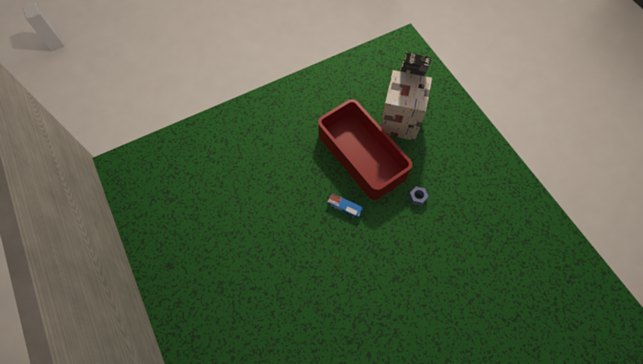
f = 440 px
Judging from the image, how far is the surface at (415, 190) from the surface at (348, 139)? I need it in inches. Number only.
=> 7.2
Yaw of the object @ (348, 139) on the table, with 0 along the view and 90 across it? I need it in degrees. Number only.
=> 35
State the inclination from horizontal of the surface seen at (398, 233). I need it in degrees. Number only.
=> 0
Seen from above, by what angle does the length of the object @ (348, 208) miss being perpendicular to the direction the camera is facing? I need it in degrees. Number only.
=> 27
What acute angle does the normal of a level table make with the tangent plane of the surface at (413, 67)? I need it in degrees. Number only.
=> 23
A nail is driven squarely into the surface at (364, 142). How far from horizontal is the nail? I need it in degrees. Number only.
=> 90
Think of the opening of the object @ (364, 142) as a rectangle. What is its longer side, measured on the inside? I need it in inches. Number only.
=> 7.5
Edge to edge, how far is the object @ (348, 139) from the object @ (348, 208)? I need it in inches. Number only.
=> 1.2
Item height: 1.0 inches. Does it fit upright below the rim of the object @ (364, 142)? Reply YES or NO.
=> YES
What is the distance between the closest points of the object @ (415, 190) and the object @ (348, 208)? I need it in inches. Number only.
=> 4.0
